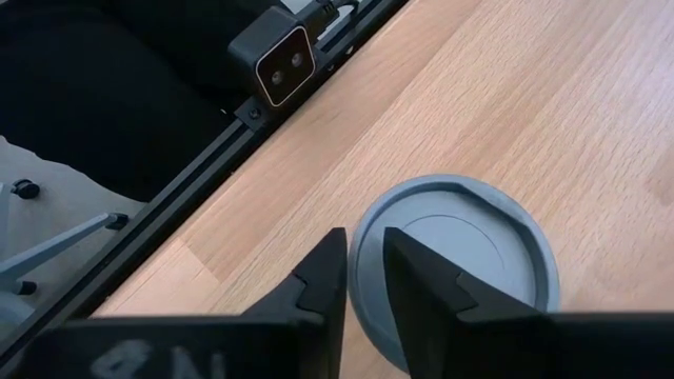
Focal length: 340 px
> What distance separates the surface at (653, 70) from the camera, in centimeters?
18.3 centimeters.
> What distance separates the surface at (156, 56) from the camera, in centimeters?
43.2 centimeters.
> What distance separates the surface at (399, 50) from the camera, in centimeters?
26.3 centimeters.
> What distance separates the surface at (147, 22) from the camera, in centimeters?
42.9 centimeters.
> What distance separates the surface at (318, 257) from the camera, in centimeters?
8.0 centimeters.
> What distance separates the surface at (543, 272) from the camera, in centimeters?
10.4 centimeters.
